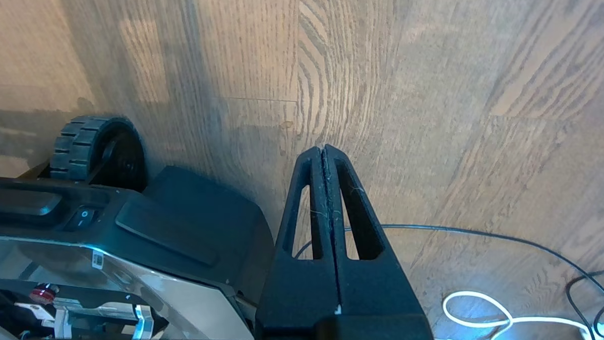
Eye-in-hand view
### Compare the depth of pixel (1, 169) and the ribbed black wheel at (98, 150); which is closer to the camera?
The ribbed black wheel at (98, 150) is the nearer one.

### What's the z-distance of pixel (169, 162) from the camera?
It's roughly 554 millimeters from the lens.

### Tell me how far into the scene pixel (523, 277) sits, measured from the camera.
It's about 663 millimeters away.

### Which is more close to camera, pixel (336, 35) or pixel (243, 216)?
Pixel (336, 35) is closest.

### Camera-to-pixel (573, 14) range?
Pixel (573, 14) sits about 351 millimeters away.

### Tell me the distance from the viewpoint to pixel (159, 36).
Depth: 410 millimeters.

